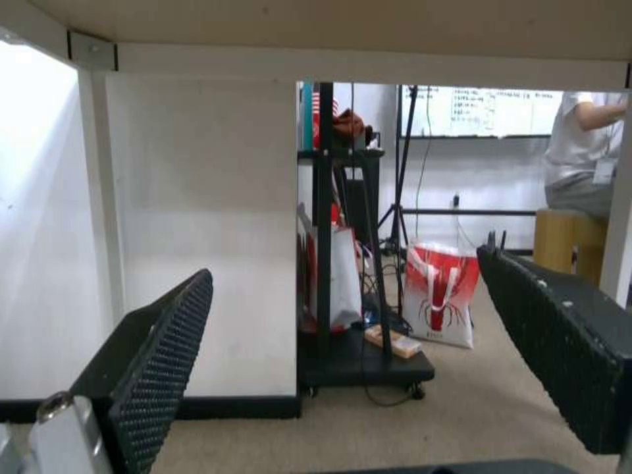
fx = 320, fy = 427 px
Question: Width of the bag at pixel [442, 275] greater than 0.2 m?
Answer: Yes.

